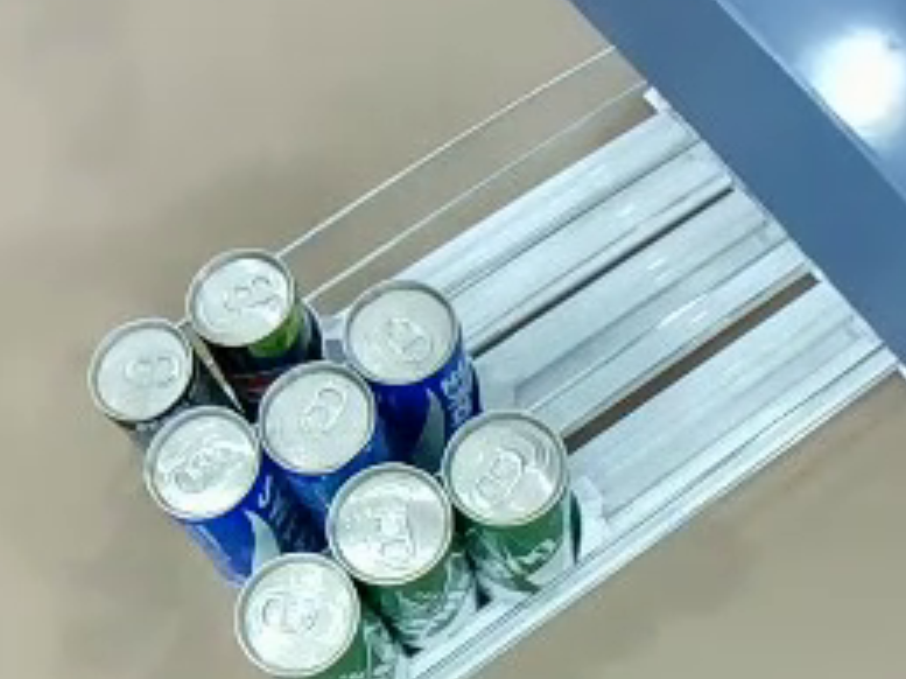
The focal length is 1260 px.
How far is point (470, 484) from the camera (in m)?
0.52
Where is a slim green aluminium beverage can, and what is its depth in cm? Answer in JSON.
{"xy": [505, 474], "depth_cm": 51.8}
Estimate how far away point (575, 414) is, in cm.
67.1
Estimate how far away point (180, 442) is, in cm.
52.8
